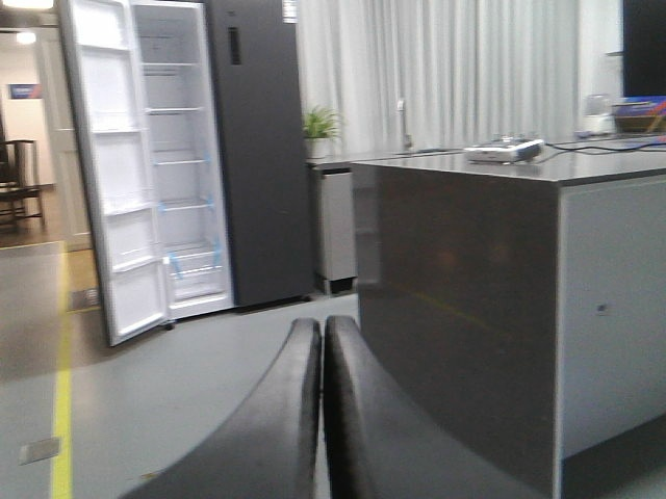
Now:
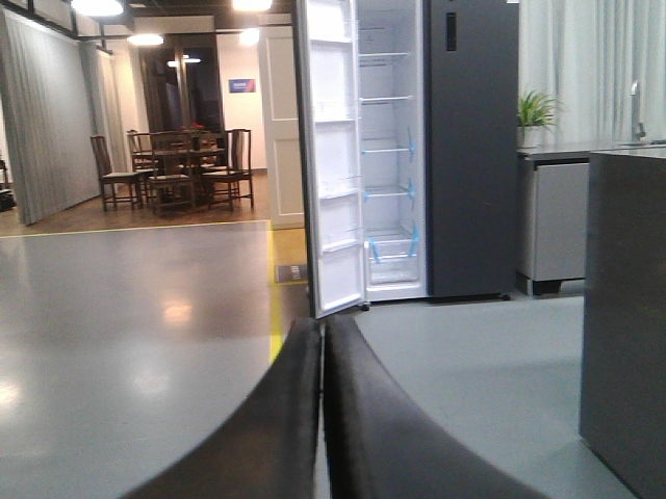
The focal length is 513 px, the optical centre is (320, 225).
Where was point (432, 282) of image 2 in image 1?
[238, 292]
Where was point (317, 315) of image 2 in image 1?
[113, 342]
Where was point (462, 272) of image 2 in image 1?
[265, 279]
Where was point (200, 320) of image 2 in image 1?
out of view
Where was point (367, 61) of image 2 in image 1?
[154, 71]
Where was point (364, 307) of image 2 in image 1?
[168, 326]
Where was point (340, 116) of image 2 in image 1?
[124, 127]
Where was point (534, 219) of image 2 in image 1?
[325, 223]
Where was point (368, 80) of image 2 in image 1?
[157, 90]
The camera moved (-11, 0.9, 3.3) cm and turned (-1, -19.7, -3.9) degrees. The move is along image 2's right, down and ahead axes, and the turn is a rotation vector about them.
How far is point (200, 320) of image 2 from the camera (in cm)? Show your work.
In image 1: out of view, so can't triangulate
Depth by eye ≈ 282.5 cm
